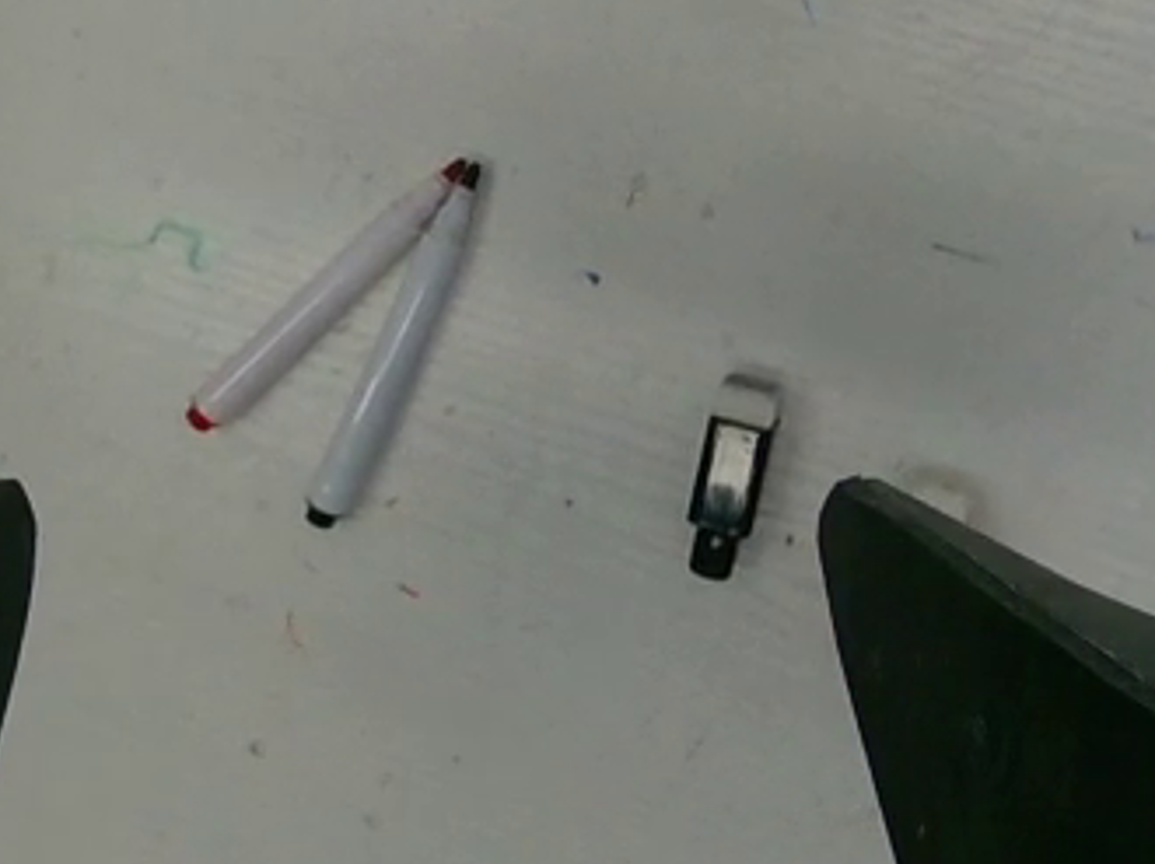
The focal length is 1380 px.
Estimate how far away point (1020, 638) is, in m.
0.098
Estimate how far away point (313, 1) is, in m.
0.300
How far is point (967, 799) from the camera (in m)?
0.108
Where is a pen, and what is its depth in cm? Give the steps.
Position in the image: (383, 397)
Endpoints: (322, 525), (480, 170)
Span in the image = sqrt((480 - 322)^2 + (525 - 170)^2) = 389 px
Actual span: about 8.5 cm
Distance = focal length * actual span / span in the image = 1380 * 8.5 / 389 = 30.2 cm
